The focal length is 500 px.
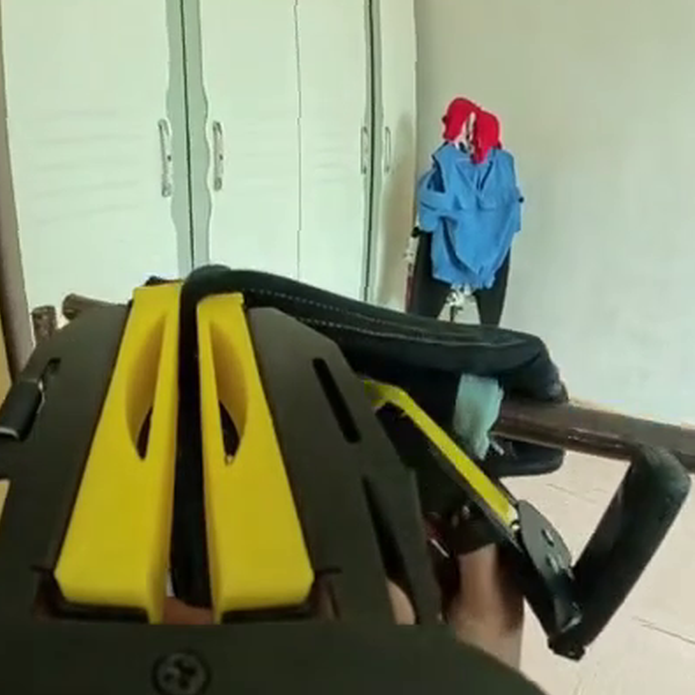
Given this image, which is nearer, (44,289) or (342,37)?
(44,289)

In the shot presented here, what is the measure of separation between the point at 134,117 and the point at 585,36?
3.029 meters

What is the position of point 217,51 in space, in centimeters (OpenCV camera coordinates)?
(-47.5, -122.8, 178.9)

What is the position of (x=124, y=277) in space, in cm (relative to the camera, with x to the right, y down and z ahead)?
(-80.3, -25.4, 166.6)

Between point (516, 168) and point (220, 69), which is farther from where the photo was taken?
point (516, 168)

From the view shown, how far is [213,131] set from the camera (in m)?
1.905

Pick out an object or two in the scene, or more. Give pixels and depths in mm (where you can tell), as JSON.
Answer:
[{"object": "white wardrobe", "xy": [178, 23], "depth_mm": 1577}, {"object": "waistband", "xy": [365, 333]}]

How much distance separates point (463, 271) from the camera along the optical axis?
350.6 cm

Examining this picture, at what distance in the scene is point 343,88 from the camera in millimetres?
2680

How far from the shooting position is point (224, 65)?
184.3cm

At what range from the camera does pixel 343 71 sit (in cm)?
264.0

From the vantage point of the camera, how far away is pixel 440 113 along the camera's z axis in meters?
3.567

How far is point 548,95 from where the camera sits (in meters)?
3.172

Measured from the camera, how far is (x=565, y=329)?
3820 mm

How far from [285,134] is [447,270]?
1599 mm

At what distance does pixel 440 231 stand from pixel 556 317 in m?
1.208

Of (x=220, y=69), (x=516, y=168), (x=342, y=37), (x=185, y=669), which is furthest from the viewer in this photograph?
(x=516, y=168)

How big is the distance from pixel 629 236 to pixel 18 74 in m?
3.702
